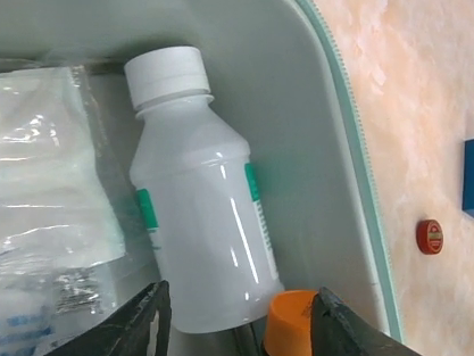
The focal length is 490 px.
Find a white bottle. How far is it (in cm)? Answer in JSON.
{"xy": [193, 176], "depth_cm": 16.4}
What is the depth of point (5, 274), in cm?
14.2
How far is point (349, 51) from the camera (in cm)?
31.7
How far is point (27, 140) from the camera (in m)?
0.15
